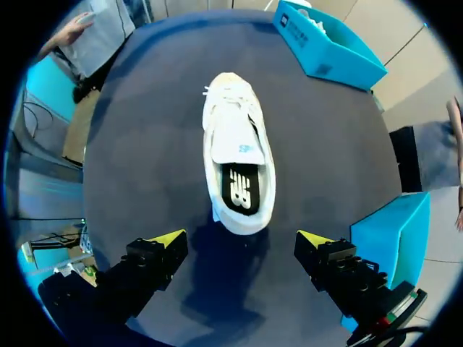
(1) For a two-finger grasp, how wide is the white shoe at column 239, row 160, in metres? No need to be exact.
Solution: 0.08 metres
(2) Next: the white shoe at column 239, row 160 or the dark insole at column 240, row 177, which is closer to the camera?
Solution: The white shoe
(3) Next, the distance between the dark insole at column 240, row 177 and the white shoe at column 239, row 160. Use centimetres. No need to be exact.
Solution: 6 centimetres
